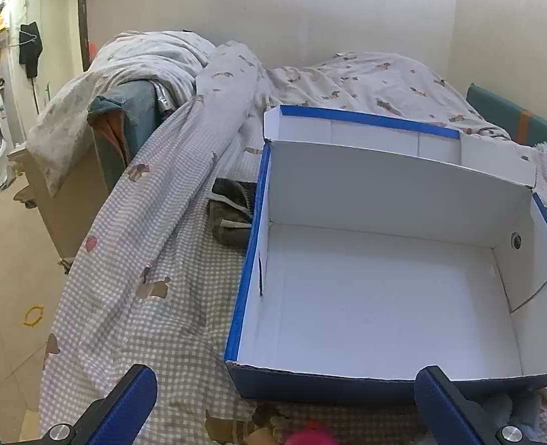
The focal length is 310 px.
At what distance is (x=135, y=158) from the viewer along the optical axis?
50.4 centimetres

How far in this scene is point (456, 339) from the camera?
283 mm

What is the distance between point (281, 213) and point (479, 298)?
277 millimetres

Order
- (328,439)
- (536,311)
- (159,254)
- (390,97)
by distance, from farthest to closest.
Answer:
(390,97) > (159,254) > (536,311) > (328,439)

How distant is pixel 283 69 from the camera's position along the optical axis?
132.4cm

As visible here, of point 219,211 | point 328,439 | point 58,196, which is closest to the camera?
point 328,439

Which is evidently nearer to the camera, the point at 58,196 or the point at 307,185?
the point at 307,185

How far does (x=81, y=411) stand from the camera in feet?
0.727

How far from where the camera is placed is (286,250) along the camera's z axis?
0.370 m

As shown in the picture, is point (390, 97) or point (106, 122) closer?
point (106, 122)

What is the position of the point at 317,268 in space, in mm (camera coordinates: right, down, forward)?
(51, 53, 352)

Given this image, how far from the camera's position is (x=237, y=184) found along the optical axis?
1.538ft

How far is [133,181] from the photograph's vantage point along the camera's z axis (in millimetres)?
458

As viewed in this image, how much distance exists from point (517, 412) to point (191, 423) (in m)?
0.309

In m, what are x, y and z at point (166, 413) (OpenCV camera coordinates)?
(-0.099, 0.166, 0.225)

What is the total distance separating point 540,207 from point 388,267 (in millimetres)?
217

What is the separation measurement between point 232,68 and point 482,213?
35.46 inches

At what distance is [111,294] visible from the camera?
32.9 centimetres

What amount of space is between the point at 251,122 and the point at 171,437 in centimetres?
80.4

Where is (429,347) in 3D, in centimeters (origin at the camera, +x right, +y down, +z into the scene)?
(16.7, 12.8, 27.9)

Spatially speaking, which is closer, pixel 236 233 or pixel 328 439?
pixel 328 439

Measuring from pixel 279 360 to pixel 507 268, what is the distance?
0.329m

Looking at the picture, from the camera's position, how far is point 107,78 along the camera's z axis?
0.582 metres
